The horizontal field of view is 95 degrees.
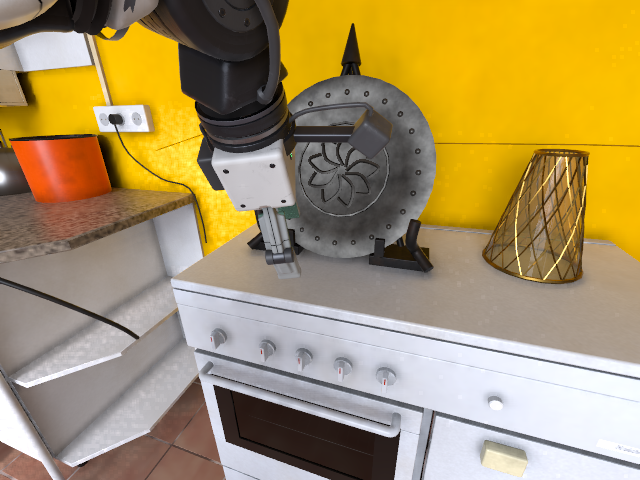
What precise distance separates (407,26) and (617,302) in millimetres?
696

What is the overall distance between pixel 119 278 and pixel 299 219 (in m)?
0.80

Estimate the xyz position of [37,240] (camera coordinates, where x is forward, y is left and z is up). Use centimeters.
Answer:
(68.3, 65.5, -0.1)

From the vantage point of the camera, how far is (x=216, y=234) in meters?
1.11

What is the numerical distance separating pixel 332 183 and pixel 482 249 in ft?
1.25

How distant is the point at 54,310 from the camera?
877mm

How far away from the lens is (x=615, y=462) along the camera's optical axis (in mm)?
433

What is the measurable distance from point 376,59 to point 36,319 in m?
1.17

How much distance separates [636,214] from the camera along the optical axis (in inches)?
27.00

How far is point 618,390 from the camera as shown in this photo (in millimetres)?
390

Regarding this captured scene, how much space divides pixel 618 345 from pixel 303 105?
0.67m

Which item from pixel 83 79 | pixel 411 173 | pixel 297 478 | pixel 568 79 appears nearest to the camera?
pixel 411 173

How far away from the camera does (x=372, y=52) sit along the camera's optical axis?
2.391 ft

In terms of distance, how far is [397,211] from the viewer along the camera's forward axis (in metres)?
0.61

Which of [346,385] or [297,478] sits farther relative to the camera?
[297,478]

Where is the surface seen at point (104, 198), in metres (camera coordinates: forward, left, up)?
(1.025, 0.750, 0.144)

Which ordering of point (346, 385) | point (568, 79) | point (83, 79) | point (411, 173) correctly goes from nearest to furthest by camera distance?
point (346, 385)
point (411, 173)
point (568, 79)
point (83, 79)

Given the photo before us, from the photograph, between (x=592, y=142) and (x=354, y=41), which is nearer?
(x=354, y=41)

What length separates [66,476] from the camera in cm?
103.0

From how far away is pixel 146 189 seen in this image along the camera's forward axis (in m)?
1.14

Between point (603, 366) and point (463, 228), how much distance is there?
467mm

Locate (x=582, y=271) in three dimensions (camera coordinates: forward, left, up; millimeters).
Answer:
(569, -507, -61)

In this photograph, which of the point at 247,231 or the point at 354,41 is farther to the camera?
the point at 247,231
